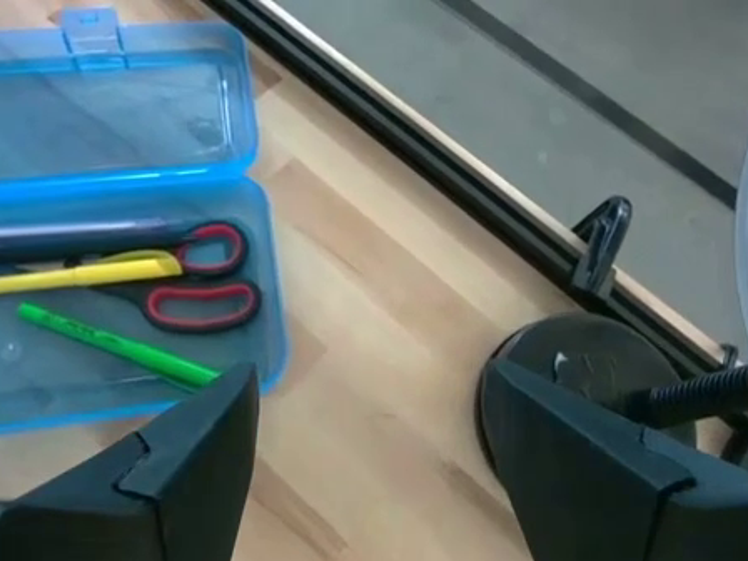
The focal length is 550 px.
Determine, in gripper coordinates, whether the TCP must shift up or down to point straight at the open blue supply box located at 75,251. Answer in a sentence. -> Go down.
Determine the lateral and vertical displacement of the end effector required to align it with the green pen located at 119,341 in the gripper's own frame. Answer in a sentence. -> Go 13.7 cm left and 7.9 cm down.
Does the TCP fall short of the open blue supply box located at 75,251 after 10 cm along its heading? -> Yes.
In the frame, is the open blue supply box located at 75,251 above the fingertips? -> Yes.
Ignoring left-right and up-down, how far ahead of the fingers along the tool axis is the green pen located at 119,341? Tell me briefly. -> 19.3 cm more.
